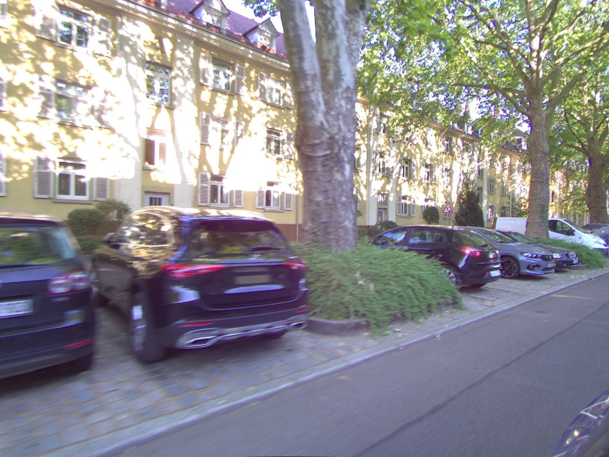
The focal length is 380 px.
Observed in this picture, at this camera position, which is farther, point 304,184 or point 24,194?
point 24,194

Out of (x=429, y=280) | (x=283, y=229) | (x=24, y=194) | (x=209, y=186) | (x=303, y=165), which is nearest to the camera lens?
(x=283, y=229)

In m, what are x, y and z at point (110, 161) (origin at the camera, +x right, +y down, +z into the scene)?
(-8.18, -2.71, 15.60)

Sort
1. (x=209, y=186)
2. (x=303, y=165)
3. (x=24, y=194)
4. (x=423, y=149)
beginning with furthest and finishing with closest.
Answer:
(x=423, y=149)
(x=209, y=186)
(x=24, y=194)
(x=303, y=165)

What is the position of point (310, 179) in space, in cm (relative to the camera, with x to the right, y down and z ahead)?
(10, -87, 704)

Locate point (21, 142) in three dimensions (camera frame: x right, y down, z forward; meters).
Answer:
(-10.43, -3.04, 13.49)

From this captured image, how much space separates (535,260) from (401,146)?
67.2 feet

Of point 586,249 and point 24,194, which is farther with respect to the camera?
point 586,249

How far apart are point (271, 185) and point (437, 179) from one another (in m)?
18.7

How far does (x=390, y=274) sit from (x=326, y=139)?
8.20 ft

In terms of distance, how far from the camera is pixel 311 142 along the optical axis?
6704mm

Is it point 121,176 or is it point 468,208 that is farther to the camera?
point 468,208

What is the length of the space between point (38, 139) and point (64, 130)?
95 centimetres

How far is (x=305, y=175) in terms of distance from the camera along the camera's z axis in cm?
711

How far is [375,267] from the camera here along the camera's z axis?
6201 millimetres

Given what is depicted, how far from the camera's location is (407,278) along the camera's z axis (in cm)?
621

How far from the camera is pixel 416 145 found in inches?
1244

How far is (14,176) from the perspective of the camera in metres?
13.4

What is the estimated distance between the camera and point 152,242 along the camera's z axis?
4.29 meters

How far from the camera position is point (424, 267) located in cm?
698

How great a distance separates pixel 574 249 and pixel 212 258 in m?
13.6

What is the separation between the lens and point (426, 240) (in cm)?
946

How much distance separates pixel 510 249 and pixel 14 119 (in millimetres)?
17307
